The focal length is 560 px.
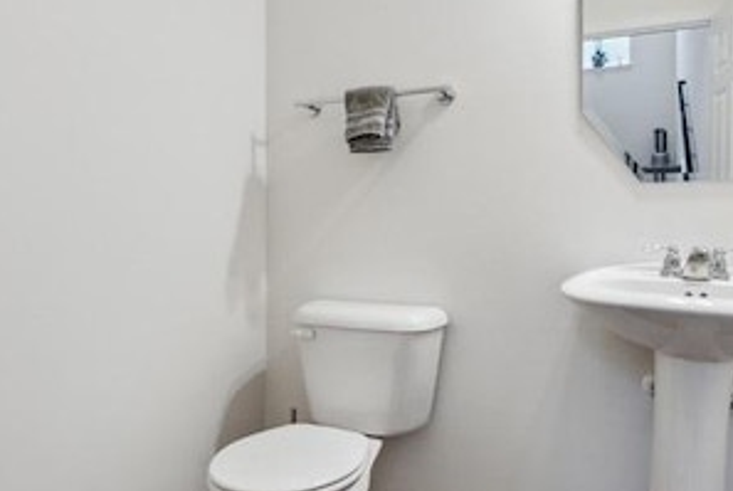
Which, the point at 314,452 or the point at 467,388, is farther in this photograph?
the point at 467,388

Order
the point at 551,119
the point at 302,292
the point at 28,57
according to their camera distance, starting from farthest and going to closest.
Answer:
the point at 302,292 > the point at 551,119 > the point at 28,57

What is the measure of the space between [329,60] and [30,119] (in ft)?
2.78

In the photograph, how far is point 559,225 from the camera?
144 cm

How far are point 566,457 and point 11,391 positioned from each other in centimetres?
131

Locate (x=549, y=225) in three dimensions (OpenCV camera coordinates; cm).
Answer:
(49, -5, 145)

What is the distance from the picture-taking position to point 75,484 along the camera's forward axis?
4.31 feet

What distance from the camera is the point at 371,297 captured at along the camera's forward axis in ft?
5.55

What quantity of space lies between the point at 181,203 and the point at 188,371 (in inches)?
18.3

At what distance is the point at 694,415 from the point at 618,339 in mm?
303

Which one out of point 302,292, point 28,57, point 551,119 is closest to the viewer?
point 28,57

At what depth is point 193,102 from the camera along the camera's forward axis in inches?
62.5

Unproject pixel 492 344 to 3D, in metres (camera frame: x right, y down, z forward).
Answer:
(0.36, 0.28, 1.54)

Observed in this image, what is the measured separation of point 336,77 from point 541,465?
50.1 inches

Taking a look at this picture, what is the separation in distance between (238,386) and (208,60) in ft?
3.20

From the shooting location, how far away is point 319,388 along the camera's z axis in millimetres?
1578

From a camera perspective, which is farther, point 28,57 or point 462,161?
point 462,161

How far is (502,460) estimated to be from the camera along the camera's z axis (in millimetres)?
1536

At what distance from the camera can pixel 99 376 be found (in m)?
1.36

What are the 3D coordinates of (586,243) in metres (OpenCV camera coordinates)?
(0.58, -0.01, 1.40)

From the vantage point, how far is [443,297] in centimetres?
159

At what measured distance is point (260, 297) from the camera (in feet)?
6.08

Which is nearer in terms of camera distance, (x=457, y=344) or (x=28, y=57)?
(x=28, y=57)
